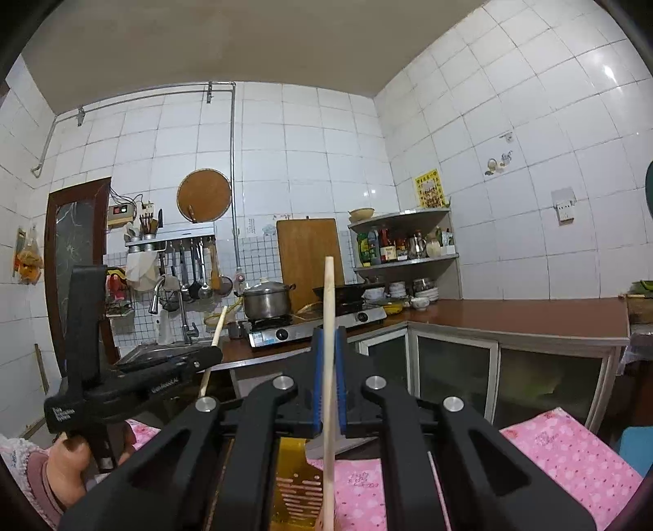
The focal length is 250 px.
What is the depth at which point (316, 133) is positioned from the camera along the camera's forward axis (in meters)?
1.807

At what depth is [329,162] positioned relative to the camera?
1.827 metres

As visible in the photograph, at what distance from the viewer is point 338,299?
4.428 feet

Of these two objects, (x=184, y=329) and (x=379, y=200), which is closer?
(x=184, y=329)

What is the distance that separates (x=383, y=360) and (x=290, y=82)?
2216 mm

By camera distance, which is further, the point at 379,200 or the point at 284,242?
the point at 379,200

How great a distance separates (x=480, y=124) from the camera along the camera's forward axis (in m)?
1.182

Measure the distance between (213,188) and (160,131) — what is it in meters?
0.677

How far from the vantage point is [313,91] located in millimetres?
1828

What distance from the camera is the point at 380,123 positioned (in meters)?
2.080

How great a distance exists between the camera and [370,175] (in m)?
1.975

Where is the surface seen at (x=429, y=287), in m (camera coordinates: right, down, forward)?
(0.729, 0.134, 1.701)

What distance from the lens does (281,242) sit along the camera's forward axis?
161.0cm

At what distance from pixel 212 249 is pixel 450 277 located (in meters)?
1.588

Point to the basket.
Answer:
(296, 490)

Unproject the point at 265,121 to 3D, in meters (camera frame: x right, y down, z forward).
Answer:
(-0.470, -1.116, 1.637)

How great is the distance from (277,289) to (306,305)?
457 mm

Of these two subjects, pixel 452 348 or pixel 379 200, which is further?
pixel 379 200
